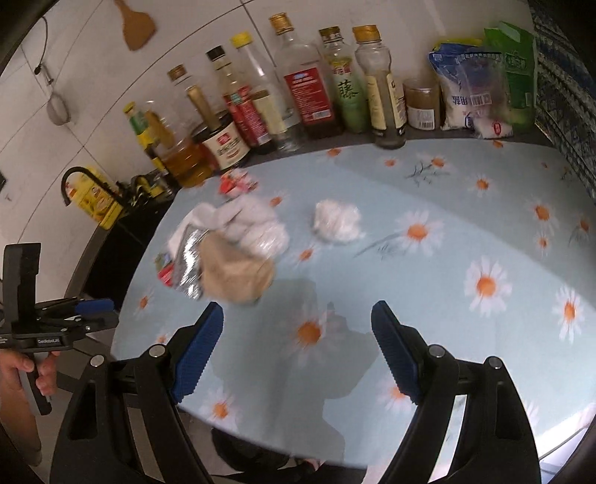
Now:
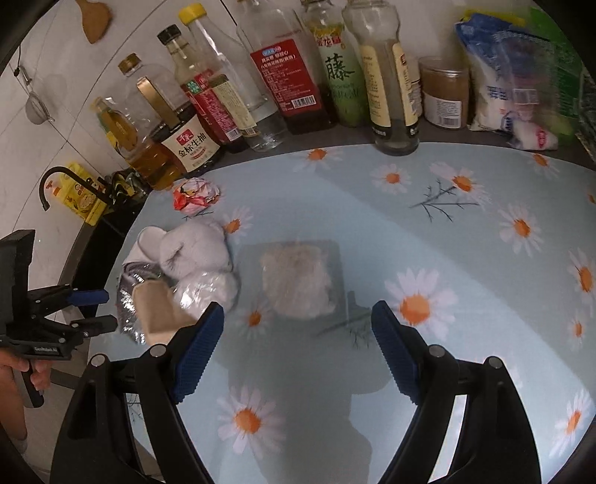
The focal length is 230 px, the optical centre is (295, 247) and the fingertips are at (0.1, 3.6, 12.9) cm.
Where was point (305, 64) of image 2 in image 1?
[324, 86]
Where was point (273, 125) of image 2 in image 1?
[296, 133]
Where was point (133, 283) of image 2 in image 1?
[195, 241]
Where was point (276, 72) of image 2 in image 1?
[303, 91]
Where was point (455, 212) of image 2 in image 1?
[434, 179]
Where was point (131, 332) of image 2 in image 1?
[188, 285]
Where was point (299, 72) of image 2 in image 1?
[319, 92]
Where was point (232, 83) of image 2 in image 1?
[270, 97]
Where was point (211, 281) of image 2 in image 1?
[274, 226]
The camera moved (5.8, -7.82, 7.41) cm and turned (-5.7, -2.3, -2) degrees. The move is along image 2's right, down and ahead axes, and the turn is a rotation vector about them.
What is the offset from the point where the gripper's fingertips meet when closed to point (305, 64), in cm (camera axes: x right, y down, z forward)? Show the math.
Match in image 1: (324, 86)
Lens distortion: too large to triangulate
Estimated depth ≈ 21.1 cm
Right of the camera ≈ 1.3 cm
Down from the camera ≈ -22.0 cm
From the fingertips = (right, down, depth) - fingertips = (1.3, -22.0, 21.1) - (0.1, 3.6, 12.9) = (1.2, -25.6, 8.2) cm
Between the fingers? no
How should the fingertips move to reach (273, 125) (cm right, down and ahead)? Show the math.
Match in image 1: (296, 133)
Lens distortion: too large to triangulate
Estimated depth ≈ 28.8 cm
Right of the camera ≈ -3.0 cm
Down from the camera ≈ -17.0 cm
From the fingertips = (right, down, depth) - fingertips = (-3.0, -17.0, 28.8) - (0.1, 3.6, 12.9) = (-3.1, -20.6, 15.9) cm
Between the fingers? no
